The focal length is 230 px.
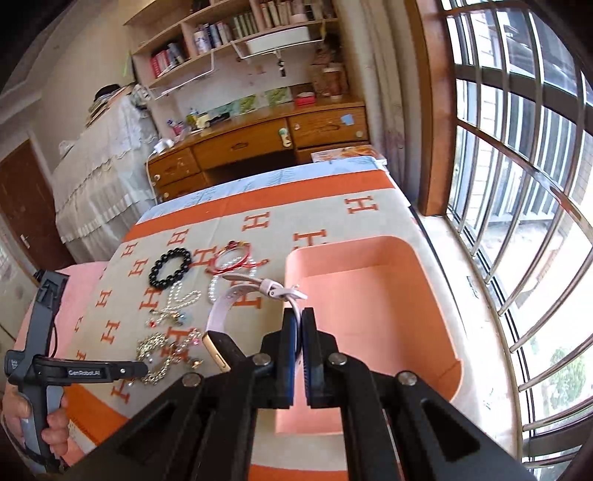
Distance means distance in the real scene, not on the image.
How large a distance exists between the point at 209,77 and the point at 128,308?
4.939 feet

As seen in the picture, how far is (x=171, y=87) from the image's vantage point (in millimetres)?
1031

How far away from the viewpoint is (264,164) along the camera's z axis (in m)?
1.038

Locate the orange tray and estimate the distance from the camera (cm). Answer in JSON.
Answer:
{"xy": [419, 281], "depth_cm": 18.3}

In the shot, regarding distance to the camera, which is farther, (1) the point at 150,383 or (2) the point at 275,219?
(2) the point at 275,219

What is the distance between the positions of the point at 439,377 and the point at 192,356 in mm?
249

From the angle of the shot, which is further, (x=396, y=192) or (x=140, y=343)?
(x=396, y=192)

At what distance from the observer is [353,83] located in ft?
2.754

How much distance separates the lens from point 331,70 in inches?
31.75

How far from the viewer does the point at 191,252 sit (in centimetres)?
36.0

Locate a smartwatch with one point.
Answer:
(222, 318)

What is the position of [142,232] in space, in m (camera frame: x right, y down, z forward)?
(-0.398, -0.058, 0.481)

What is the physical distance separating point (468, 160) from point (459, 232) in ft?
0.898

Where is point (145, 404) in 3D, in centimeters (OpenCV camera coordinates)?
(-17.9, 17.6, 17.7)

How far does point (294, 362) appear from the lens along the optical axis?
8.1 cm

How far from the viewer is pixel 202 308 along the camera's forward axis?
0.875ft

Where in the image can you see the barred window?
(519,185)

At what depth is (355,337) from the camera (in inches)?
7.83

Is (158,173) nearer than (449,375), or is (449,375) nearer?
(449,375)

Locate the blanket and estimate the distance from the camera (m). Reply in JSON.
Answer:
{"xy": [371, 218], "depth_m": 0.314}

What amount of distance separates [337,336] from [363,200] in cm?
23.1
